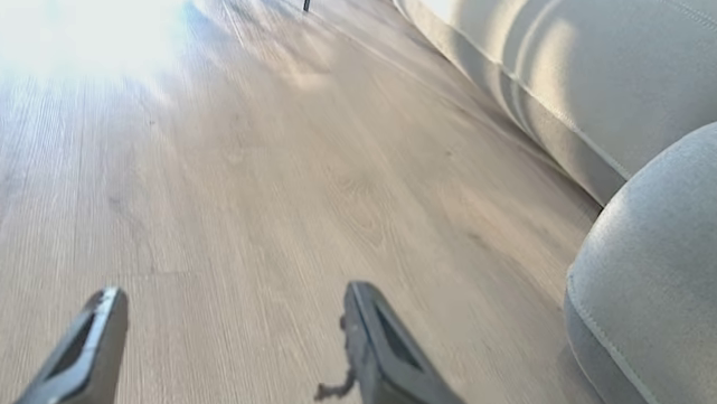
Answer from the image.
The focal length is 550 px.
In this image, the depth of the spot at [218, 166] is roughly 93 cm.
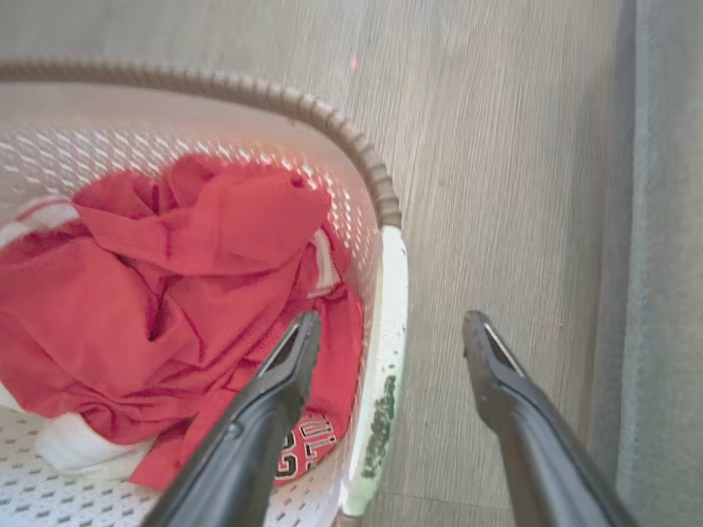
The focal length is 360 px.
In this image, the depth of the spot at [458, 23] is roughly 32 cm.
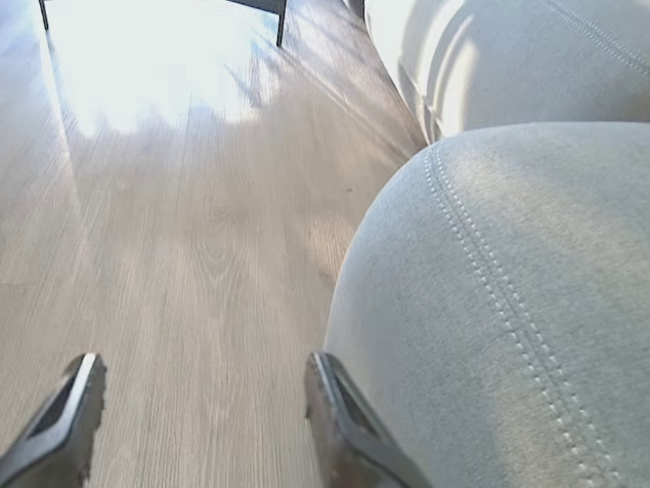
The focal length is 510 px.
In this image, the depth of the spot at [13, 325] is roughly 59 cm.
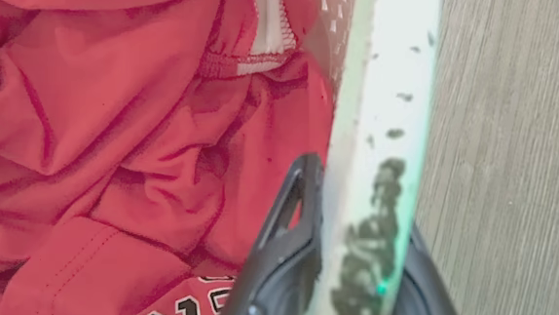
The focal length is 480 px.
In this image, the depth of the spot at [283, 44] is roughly 18 cm.
